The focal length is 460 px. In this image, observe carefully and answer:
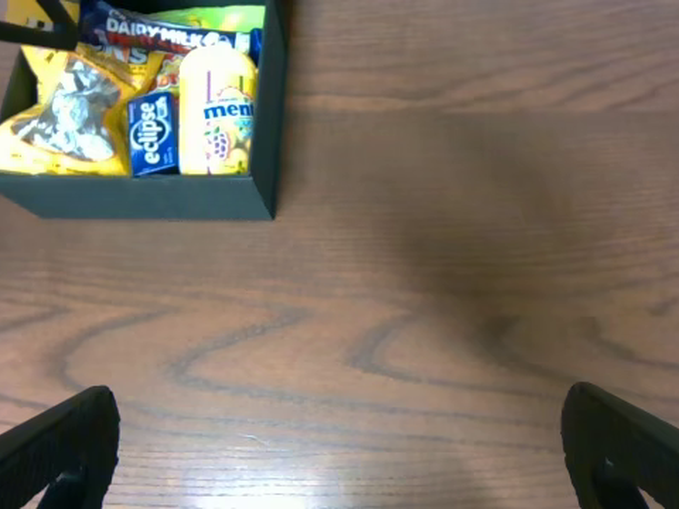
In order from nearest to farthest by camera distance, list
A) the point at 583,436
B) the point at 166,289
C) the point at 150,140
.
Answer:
1. the point at 583,436
2. the point at 150,140
3. the point at 166,289

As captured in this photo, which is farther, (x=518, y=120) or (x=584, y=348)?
(x=518, y=120)

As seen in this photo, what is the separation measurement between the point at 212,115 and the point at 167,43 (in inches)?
3.18

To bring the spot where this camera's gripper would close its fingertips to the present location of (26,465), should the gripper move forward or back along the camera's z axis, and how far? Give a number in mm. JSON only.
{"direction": "back", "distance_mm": 24}

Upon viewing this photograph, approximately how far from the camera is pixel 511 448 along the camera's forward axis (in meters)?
0.318

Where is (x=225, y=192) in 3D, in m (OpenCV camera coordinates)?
(-0.081, -0.044, 0.327)

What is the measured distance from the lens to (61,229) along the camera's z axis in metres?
0.383

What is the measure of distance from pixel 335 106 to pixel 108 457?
36.1cm

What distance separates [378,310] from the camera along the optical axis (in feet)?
1.153

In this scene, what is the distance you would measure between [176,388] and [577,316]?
11.99 inches

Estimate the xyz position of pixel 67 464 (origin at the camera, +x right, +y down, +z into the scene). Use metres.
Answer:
(-0.049, 0.038, 0.081)

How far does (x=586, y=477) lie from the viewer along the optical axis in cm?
8.5

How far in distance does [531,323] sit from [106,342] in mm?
324

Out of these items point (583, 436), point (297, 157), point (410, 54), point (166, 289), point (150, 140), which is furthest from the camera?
point (410, 54)

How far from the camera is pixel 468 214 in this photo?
14.64 inches

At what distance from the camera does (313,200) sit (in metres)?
0.381

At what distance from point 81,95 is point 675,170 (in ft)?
1.526

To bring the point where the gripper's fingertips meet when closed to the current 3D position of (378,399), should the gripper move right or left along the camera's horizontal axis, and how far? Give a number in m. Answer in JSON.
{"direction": "right", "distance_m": 0.029}

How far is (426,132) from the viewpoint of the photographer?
1.300ft

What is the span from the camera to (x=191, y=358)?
13.64 inches

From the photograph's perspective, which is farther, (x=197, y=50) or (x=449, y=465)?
(x=197, y=50)

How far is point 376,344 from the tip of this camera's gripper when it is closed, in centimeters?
25.3

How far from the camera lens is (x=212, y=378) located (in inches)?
13.45

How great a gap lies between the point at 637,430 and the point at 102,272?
15.06 inches

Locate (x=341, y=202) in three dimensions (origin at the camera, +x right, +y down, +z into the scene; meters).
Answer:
(0.002, -0.043, 0.379)

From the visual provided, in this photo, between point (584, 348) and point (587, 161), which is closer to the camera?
point (584, 348)

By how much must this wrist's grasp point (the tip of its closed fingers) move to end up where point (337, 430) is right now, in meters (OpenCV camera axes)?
(0.000, 0.091, 0.232)
